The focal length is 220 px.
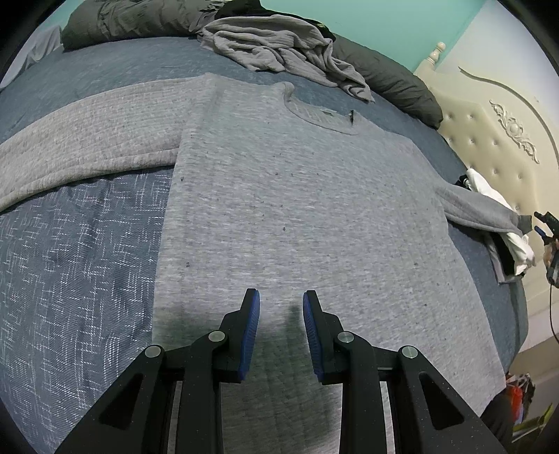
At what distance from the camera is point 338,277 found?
179 mm

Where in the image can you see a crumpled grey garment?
[280,49]

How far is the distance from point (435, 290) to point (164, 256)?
0.298 meters

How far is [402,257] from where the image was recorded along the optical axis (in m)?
0.223

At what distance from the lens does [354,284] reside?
181 mm

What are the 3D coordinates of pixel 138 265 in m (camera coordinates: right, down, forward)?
(-0.100, 0.020, 0.128)

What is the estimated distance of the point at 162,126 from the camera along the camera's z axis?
0.580 ft

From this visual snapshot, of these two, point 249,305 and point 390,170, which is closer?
point 249,305

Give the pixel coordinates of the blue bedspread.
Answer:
(80,251)

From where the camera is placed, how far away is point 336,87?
1.842ft

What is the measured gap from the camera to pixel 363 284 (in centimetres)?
18.5

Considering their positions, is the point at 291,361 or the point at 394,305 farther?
the point at 394,305

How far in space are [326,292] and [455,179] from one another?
2.584ft

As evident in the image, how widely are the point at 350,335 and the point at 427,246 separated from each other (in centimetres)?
25.3

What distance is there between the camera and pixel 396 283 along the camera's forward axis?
200mm

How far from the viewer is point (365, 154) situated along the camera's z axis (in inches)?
12.27

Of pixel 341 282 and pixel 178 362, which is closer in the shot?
pixel 178 362

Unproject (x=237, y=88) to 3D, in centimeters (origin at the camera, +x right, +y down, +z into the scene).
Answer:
(-6.5, -22.8, 26.8)

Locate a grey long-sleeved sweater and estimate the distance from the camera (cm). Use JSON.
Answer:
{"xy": [297, 196], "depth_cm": 20.4}

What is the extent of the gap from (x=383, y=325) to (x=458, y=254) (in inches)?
10.05
